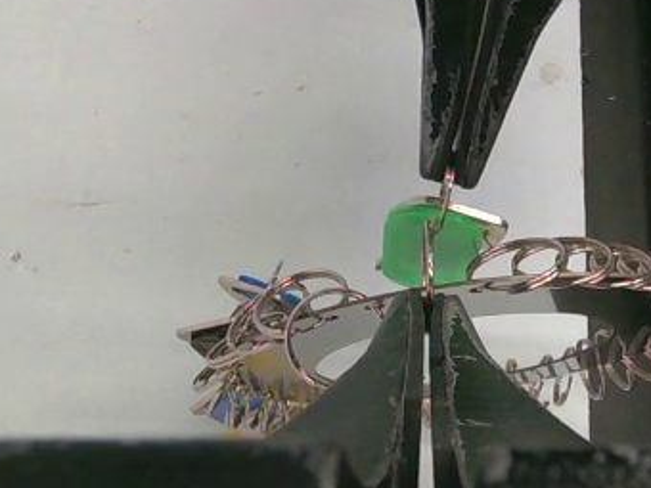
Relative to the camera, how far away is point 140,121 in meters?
0.368

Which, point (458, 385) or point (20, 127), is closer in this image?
point (458, 385)

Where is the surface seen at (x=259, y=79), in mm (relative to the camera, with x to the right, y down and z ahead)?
(-31, -80, 369)

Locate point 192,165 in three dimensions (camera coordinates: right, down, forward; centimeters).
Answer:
(-6.0, -3.7, 35.8)

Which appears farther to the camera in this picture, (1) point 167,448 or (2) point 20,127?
(2) point 20,127

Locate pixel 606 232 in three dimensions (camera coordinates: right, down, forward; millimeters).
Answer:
(130, -5, 335)

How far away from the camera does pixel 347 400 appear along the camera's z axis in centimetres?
9.3

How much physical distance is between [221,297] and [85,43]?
0.150 m

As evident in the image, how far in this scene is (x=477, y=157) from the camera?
5.91 inches

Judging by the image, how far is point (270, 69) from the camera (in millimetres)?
371

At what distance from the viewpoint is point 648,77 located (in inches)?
14.27

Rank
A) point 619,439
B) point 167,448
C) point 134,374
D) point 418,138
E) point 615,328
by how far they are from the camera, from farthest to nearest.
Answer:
point 418,138
point 134,374
point 619,439
point 615,328
point 167,448

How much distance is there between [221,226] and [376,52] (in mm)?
115

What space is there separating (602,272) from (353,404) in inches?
4.15

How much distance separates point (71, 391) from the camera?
329 mm

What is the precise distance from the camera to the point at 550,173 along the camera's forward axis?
34.3 centimetres

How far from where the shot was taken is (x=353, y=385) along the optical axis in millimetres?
99

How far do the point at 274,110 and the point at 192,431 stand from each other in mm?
151

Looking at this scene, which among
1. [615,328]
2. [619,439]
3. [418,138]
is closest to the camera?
[615,328]

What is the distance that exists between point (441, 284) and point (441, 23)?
6.5cm

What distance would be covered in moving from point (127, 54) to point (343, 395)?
0.321 metres

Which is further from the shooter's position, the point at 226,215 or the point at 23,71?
the point at 23,71

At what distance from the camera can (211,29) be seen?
38.1 cm
